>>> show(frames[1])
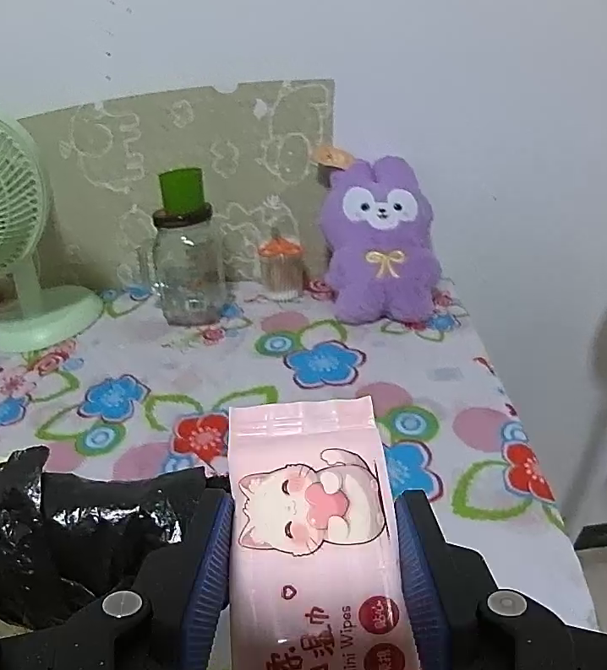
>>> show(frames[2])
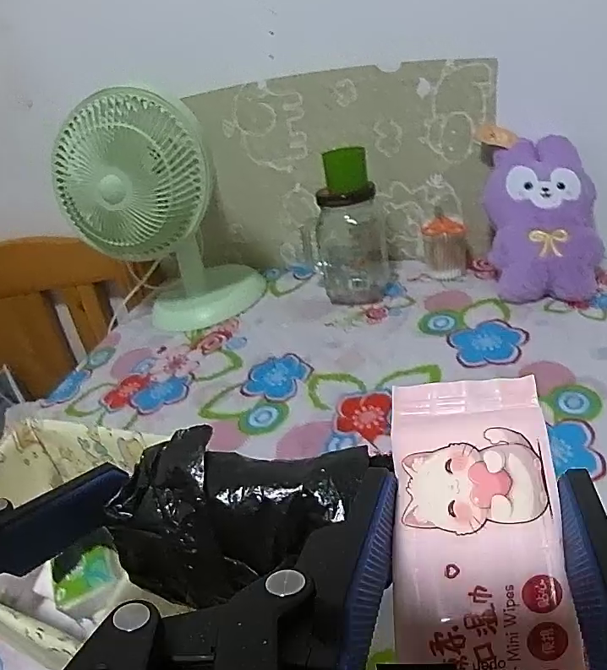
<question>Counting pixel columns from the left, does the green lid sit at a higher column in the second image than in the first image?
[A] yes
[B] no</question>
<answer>[A]</answer>
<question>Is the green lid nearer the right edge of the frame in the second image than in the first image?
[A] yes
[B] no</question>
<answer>[A]</answer>
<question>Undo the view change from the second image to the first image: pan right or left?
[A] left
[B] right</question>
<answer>[A]</answer>
